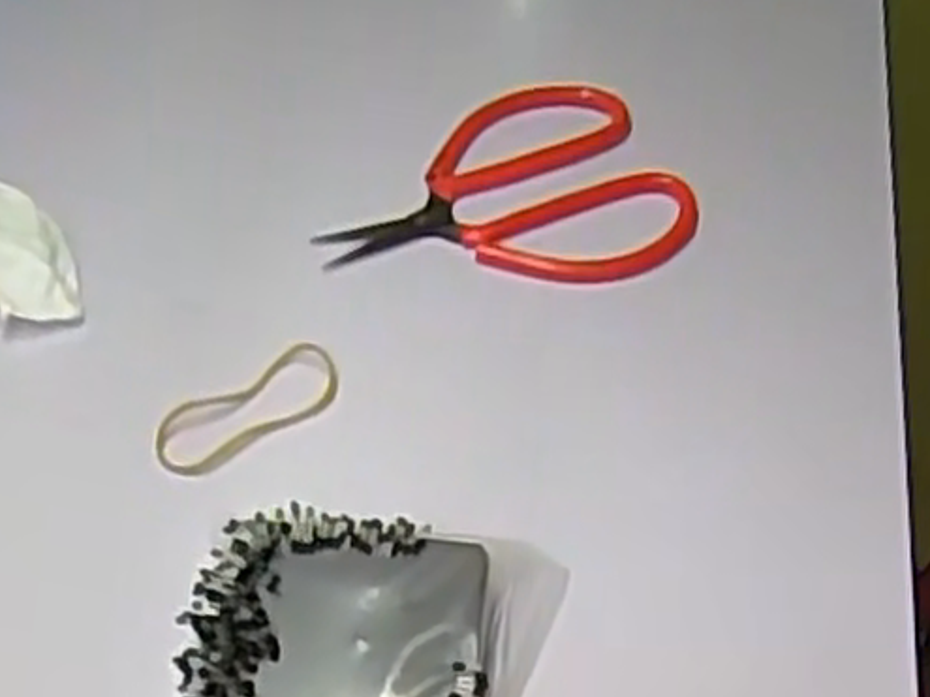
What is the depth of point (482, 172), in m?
0.430
